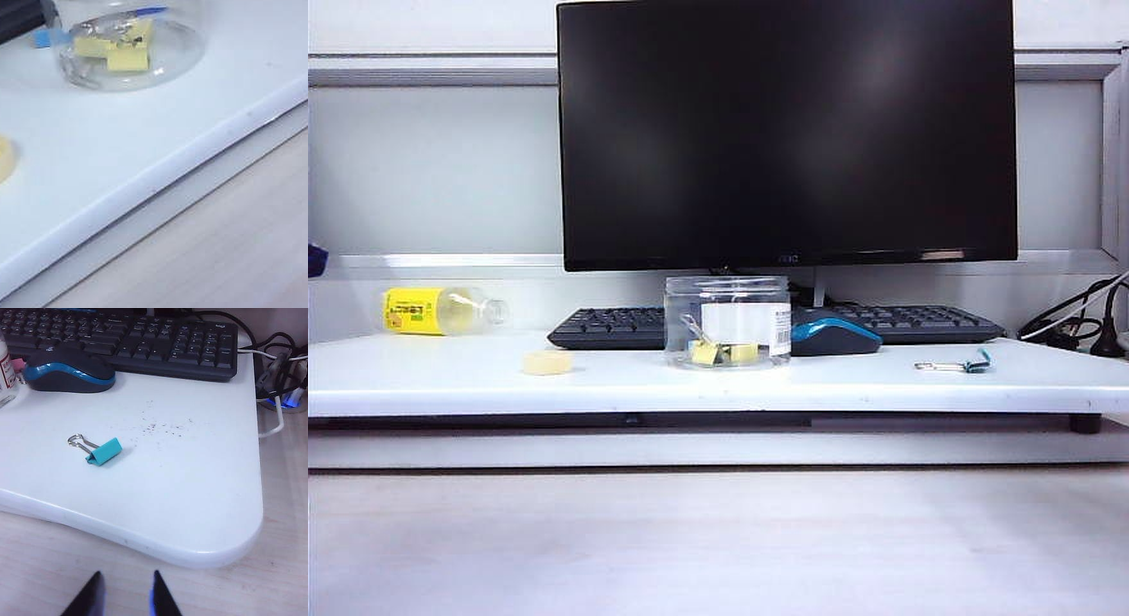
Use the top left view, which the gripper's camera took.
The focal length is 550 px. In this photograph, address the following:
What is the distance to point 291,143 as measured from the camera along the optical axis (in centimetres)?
36.7

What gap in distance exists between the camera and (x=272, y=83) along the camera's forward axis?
31.9cm

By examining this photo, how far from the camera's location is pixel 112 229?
0.275 m

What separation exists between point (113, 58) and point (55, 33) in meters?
0.042

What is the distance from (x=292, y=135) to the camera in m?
0.360

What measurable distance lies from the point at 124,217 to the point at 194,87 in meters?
0.092

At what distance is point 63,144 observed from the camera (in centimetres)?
29.2

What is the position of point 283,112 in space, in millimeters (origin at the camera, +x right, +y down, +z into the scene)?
(71, -23, 316)

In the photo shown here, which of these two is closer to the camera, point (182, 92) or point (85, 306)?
point (85, 306)

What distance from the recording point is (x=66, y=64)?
1.103 feet

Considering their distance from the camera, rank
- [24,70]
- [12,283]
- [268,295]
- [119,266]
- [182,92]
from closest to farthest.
[12,283]
[268,295]
[119,266]
[182,92]
[24,70]

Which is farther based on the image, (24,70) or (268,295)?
(24,70)

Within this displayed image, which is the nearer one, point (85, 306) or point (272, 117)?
point (85, 306)

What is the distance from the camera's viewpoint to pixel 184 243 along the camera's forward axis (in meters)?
0.307

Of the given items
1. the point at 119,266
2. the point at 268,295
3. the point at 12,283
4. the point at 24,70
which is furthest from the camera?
the point at 24,70

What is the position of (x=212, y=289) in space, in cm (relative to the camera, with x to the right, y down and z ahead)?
(2.9, 6.8, 28.2)

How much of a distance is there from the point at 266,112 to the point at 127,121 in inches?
2.95

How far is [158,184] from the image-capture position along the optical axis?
27.4 cm

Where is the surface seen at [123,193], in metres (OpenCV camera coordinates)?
(-0.015, 0.019, 0.261)

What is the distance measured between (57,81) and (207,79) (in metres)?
0.095

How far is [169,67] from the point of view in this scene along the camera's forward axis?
327mm
